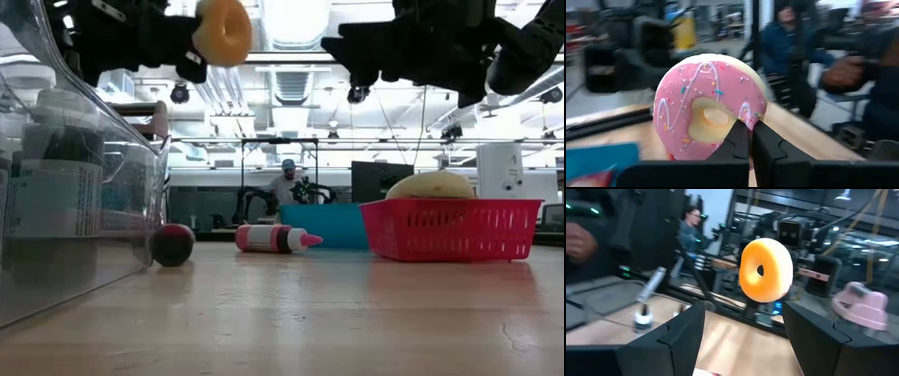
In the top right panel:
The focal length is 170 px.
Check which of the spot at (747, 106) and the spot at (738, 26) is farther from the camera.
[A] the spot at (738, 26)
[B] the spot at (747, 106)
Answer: A
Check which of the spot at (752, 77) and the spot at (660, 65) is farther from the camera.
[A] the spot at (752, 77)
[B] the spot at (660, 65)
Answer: B
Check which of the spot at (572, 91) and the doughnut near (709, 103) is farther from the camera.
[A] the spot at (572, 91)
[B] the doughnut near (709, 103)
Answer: A
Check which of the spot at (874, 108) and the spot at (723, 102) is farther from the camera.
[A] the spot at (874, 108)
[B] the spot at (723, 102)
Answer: A
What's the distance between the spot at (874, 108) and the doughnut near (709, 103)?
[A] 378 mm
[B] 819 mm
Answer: B
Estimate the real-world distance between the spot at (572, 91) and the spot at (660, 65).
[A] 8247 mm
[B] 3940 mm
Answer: B
